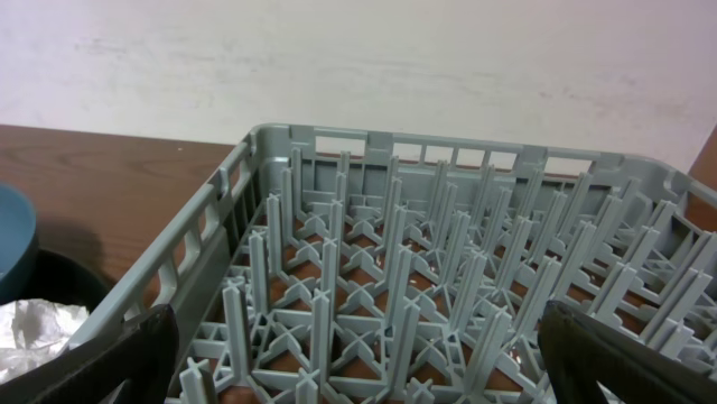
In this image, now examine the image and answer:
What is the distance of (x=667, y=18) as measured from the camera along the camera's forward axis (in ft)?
1.60

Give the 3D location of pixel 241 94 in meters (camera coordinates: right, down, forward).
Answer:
(-0.178, -0.165, 0.569)

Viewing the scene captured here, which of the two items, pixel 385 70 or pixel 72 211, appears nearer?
pixel 72 211

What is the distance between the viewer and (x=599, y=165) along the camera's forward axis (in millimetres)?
441

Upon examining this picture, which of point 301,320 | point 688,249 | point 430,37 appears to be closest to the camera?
point 301,320

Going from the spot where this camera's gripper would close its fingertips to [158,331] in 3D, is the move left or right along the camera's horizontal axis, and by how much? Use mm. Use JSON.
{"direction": "left", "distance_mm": 46}

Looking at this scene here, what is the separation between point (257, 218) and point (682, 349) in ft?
1.33

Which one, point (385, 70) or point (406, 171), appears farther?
point (385, 70)

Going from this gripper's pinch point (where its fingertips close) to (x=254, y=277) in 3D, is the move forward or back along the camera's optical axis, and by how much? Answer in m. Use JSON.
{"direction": "forward", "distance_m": 0.178}

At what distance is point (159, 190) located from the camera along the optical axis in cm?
47.6

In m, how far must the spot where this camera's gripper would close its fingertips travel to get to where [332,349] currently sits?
0.20

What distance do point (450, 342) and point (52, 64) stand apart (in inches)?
27.41

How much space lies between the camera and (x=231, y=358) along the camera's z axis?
0.779 feet

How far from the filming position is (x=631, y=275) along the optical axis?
0.26 meters

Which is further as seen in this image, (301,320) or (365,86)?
(365,86)

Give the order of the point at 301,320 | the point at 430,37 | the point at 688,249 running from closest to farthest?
the point at 301,320 < the point at 688,249 < the point at 430,37

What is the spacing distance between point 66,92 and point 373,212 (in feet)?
1.79

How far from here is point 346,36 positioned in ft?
1.70

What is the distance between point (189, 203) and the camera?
270 millimetres

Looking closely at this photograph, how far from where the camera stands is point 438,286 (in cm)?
33.8

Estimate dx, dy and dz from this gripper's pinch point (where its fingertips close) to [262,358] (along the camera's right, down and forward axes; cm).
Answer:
(-6.6, 7.8, 16.5)

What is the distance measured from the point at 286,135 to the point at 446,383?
297mm

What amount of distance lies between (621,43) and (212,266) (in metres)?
0.60

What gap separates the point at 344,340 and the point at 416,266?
0.11 metres

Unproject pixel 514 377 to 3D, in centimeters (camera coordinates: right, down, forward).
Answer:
(11.7, 13.0, 26.5)

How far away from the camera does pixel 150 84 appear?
57.0 centimetres

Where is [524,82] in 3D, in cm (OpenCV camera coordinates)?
(25.1, -17.4, 53.5)
